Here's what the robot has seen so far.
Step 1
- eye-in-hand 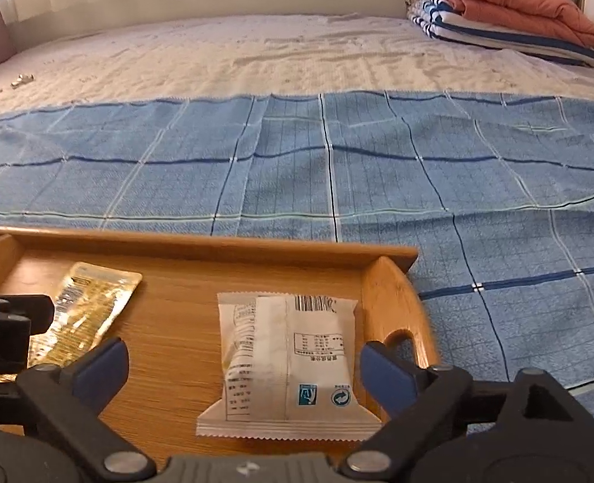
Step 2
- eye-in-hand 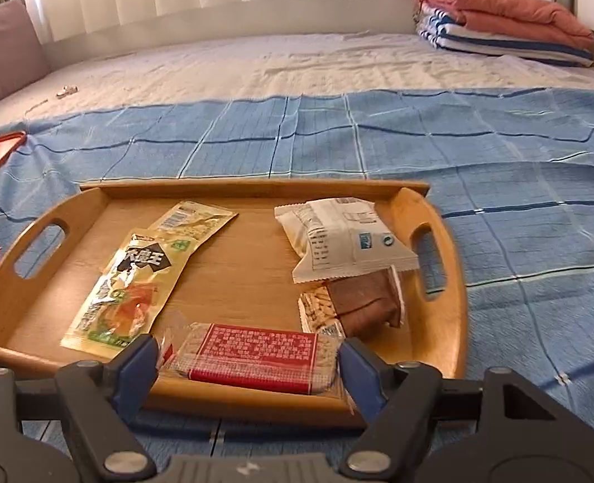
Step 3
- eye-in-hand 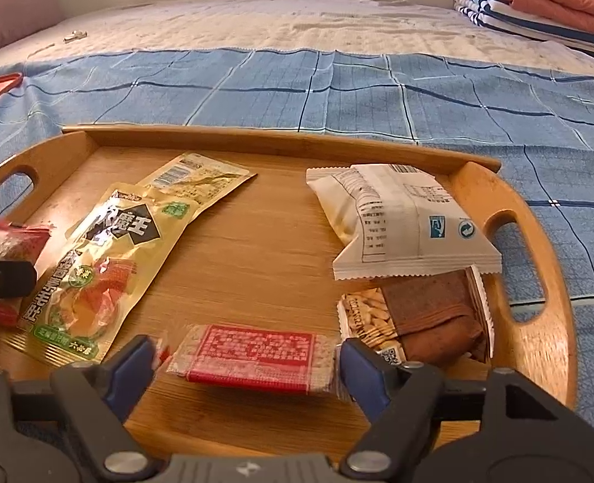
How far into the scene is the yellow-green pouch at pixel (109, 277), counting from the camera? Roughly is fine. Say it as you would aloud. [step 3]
Eight inches
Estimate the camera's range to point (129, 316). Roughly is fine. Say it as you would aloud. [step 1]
Eleven inches
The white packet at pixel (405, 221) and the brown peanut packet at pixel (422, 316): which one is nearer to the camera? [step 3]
The brown peanut packet
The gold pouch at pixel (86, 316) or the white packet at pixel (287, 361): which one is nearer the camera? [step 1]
The white packet
